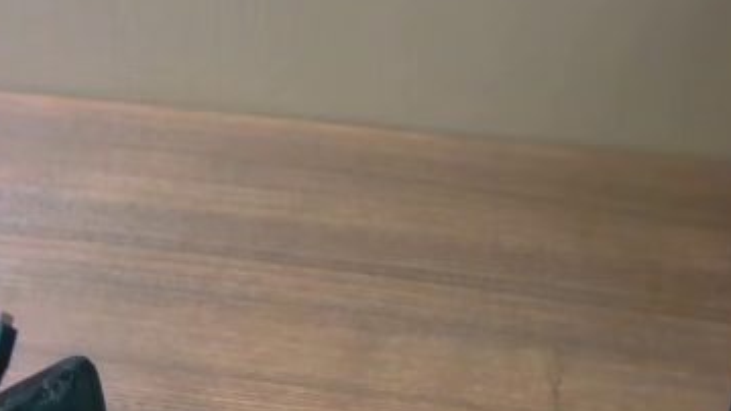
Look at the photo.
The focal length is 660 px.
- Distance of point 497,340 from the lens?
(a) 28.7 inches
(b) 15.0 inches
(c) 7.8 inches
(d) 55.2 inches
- b
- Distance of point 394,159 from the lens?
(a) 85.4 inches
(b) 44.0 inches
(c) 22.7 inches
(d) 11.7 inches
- c
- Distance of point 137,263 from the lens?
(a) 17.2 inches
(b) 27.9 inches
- a
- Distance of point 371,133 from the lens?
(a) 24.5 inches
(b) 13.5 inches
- a
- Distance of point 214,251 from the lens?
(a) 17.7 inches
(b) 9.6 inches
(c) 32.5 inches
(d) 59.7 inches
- a
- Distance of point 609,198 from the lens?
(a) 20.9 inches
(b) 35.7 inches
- a
